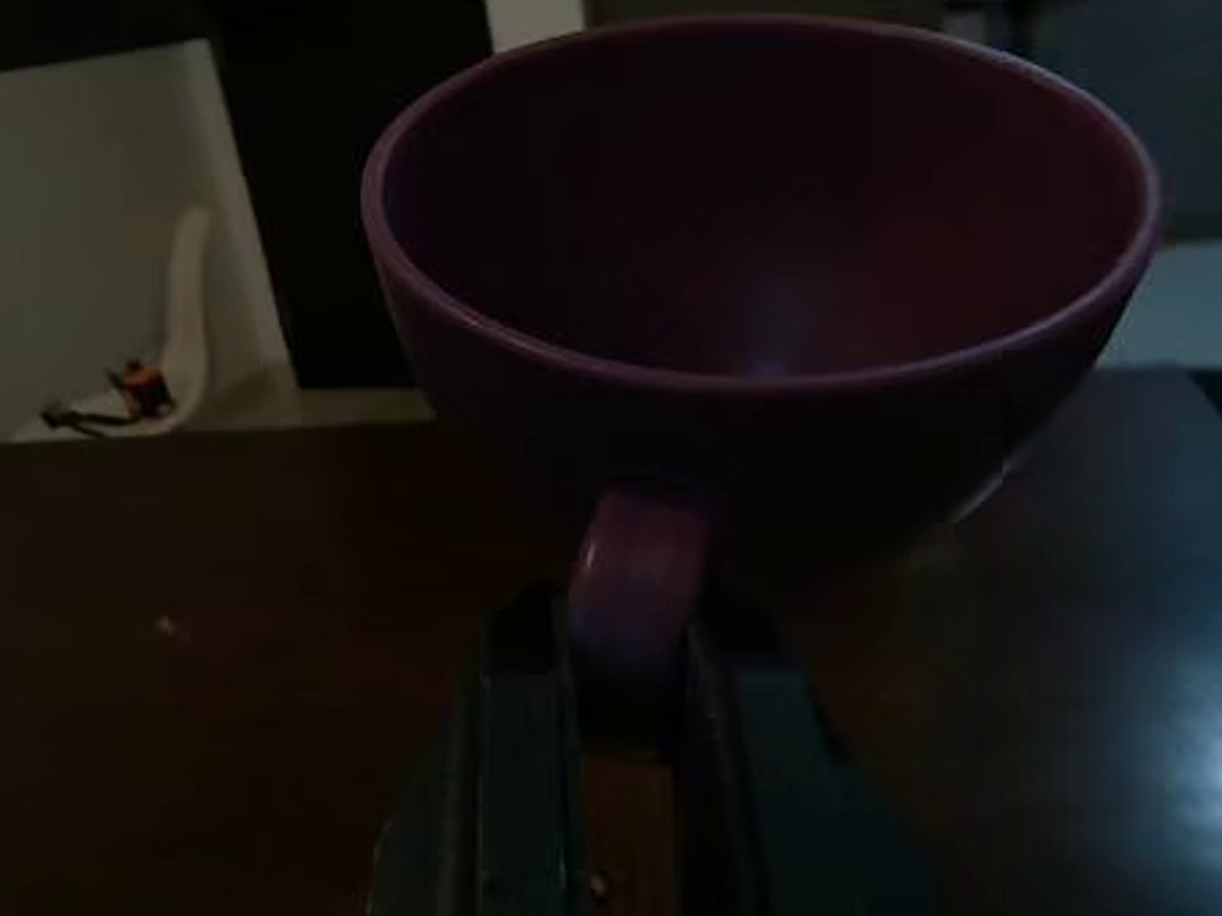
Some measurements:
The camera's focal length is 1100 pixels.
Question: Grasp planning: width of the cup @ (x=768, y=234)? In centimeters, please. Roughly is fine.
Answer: 8

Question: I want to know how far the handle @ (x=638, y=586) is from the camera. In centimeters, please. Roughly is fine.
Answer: 10

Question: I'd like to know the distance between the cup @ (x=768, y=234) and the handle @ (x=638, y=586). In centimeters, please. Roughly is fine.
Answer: 9

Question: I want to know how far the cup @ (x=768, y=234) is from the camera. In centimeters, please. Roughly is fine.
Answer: 17

